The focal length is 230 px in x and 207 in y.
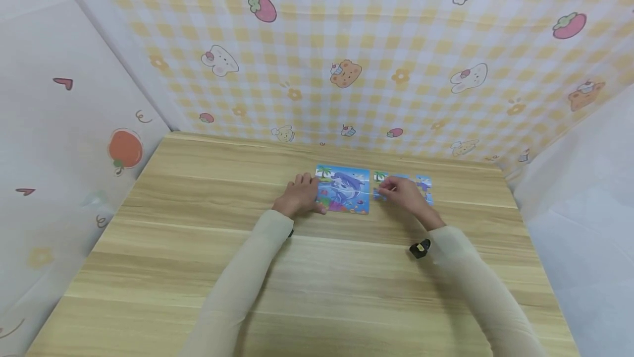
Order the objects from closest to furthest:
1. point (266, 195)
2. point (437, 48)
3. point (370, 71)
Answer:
point (437, 48)
point (370, 71)
point (266, 195)

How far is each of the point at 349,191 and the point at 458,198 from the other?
11.64 inches

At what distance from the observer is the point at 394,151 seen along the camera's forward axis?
0.678 metres

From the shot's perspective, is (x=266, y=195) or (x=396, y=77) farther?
(x=266, y=195)

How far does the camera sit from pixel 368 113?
57.5 centimetres

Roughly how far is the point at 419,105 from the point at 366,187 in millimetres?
251

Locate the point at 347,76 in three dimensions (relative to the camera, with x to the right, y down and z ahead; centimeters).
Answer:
(5.7, -24.0, 49.0)

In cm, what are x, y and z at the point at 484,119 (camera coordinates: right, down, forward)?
(39.6, -15.7, 55.7)

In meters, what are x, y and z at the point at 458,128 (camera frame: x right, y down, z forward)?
(0.352, -0.140, 0.590)

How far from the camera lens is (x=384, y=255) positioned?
52.6 centimetres

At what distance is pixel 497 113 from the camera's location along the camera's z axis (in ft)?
1.765

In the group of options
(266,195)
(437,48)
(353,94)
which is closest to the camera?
(437,48)

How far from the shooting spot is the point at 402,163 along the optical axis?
0.675m

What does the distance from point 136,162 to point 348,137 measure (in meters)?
0.557

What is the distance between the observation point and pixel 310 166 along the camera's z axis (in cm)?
64.3

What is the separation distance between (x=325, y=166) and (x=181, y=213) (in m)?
0.379

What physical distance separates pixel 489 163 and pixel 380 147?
1.100ft

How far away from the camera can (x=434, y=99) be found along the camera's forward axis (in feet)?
1.690

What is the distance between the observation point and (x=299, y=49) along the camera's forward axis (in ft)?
1.432

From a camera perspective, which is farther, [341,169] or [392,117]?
[341,169]

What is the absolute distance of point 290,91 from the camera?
526 mm

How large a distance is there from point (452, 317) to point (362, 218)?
27.7cm

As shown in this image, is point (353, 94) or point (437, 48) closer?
point (437, 48)
